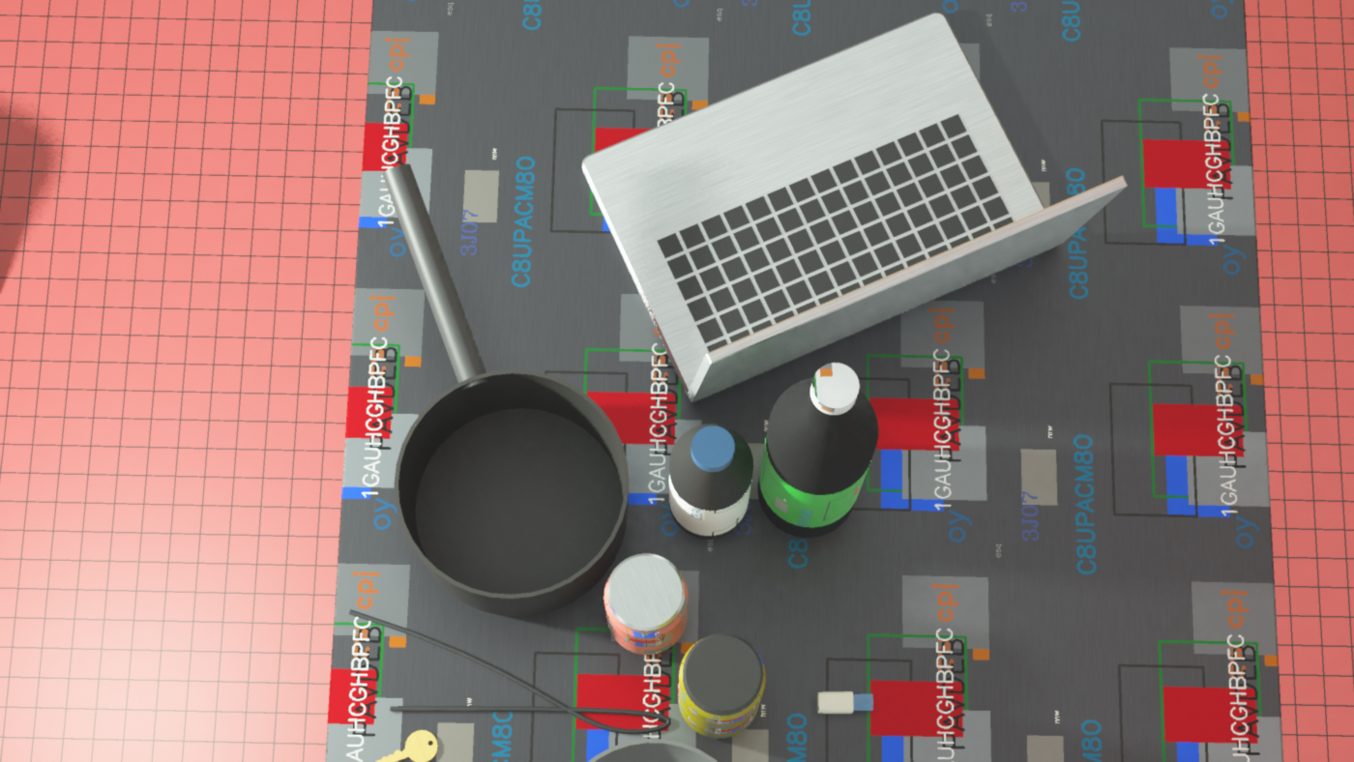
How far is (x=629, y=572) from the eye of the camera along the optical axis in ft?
5.207

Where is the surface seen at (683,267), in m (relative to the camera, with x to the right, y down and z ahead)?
(0.005, -0.089, 1.746)

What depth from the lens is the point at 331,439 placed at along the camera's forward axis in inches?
103.27

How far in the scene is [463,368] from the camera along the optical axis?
1.638 metres

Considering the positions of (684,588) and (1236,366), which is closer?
(684,588)

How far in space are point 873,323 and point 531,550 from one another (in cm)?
31.7

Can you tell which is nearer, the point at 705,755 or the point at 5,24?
the point at 705,755

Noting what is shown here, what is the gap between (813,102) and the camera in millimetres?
1785

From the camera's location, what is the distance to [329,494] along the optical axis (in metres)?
2.605

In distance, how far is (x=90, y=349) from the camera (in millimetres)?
2651

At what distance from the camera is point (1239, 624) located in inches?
66.38

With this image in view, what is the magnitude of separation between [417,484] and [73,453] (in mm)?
1051

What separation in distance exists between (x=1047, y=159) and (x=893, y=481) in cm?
29.5

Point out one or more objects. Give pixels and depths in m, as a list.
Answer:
- pot (503, 463): 1.712 m

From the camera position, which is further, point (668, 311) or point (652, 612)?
point (668, 311)

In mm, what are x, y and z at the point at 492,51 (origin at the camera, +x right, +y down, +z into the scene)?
(-149, -267, 1808)

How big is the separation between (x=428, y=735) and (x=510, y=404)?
257 millimetres

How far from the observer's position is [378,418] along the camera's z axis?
1726mm
